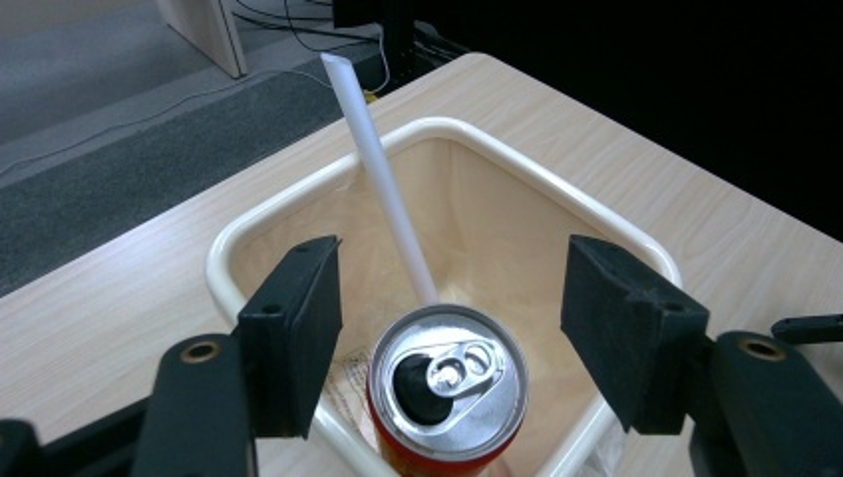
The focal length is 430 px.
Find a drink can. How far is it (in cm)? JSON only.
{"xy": [446, 382], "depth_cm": 14.4}
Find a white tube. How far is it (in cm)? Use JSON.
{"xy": [338, 64], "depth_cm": 18.9}
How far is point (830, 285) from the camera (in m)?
0.36
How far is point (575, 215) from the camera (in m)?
0.21
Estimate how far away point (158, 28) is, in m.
1.69
